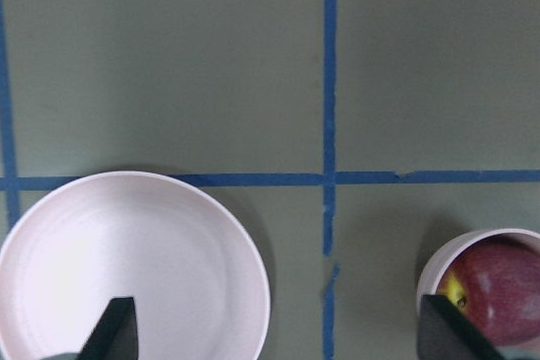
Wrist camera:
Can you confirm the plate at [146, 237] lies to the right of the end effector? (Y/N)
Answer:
N.
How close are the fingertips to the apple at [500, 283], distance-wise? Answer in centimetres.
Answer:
22.4 centimetres.
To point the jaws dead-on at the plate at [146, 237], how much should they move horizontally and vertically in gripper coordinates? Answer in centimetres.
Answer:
8.2 centimetres left, 2.5 centimetres down.
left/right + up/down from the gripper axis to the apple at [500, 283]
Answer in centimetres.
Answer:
15.8 centimetres right, 5.1 centimetres down.
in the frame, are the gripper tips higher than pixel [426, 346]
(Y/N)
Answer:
Y.
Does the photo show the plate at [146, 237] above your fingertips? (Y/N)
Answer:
Y.
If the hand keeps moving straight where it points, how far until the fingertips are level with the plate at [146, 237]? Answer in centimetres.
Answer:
16.5 centimetres.
